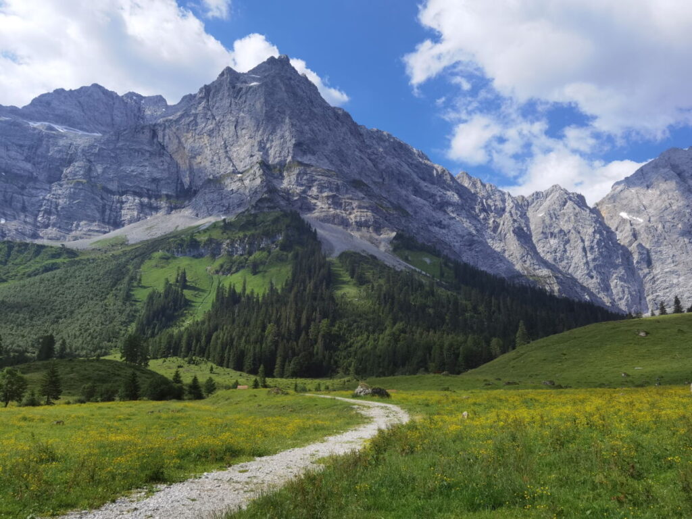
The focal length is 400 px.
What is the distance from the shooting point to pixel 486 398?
48.2 meters

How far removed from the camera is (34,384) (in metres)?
74.0

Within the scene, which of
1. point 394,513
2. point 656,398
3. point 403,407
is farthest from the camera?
point 403,407

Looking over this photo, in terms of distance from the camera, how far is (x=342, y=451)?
79.0 feet

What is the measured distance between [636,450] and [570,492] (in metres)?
5.66

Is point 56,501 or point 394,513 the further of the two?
point 56,501

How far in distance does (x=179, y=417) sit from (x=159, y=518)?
29836 millimetres

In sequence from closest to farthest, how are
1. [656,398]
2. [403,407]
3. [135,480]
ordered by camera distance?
1. [135,480]
2. [656,398]
3. [403,407]

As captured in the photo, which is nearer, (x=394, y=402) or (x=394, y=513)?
(x=394, y=513)

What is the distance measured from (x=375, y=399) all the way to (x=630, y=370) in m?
48.5

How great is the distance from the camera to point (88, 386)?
69.3 metres

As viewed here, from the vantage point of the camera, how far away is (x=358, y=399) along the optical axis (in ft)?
201

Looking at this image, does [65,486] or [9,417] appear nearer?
[65,486]

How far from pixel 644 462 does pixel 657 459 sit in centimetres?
72

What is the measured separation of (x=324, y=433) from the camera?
3162 cm

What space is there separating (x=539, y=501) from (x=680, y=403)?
24625 millimetres

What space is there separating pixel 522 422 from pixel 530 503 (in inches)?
509

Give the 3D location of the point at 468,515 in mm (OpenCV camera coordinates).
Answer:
(3539, 7399, 11508)

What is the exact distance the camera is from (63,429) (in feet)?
103

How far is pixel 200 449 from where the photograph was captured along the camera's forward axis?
23047 millimetres

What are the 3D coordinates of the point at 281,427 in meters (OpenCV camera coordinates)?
(-5.53, 14.39, 34.19)

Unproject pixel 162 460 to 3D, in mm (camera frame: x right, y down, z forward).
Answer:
(-9243, 10128, 20094)

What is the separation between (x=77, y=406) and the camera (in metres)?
53.8
